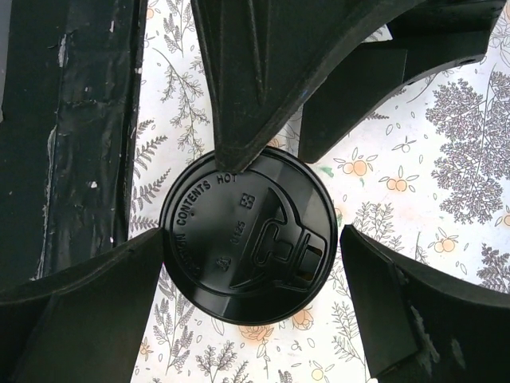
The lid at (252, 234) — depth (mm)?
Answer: 142 mm
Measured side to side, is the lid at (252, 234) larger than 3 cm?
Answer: yes
